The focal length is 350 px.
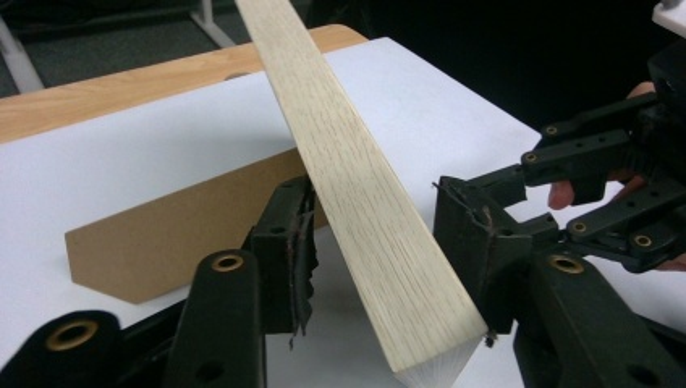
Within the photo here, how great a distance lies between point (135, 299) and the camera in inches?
9.13

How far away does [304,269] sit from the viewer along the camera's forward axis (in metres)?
0.084

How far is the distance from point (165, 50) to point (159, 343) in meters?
1.801

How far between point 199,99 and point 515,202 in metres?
0.332

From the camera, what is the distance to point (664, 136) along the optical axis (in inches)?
6.35

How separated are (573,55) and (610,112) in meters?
0.860

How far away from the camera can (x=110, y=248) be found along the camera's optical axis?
9.29 inches

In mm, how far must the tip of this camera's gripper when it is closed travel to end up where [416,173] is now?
262

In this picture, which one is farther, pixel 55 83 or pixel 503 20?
pixel 55 83

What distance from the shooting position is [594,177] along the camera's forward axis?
191mm

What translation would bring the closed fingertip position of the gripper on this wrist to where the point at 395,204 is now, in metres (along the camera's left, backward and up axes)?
(-0.004, 0.025, 0.005)

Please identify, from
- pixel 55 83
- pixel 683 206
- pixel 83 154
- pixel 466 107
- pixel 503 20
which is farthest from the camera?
pixel 55 83

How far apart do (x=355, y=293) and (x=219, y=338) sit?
22.0cm

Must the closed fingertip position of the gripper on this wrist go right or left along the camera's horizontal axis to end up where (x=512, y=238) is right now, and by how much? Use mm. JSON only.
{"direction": "right", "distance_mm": 26}

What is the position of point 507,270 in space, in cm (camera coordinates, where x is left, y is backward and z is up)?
(-3.5, -7.5, -1.6)

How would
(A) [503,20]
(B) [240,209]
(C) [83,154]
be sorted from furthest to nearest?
(A) [503,20] > (C) [83,154] > (B) [240,209]

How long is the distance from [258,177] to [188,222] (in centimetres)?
5.8

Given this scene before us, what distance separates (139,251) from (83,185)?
99 mm

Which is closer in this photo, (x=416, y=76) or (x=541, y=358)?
(x=541, y=358)

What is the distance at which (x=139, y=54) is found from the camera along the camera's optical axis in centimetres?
150.6

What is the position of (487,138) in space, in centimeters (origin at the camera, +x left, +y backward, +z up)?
(-17.7, -43.0, 6.9)

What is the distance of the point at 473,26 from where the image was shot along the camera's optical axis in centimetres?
110.6

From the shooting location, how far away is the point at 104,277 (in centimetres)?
23.2

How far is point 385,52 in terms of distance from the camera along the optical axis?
0.531 metres

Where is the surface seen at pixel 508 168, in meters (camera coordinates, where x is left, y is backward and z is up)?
(-0.090, -0.191, 0.014)

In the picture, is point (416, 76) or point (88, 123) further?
point (416, 76)

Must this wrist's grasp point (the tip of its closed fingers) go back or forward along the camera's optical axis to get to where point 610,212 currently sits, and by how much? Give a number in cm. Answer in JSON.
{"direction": "forward", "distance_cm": 4.2}
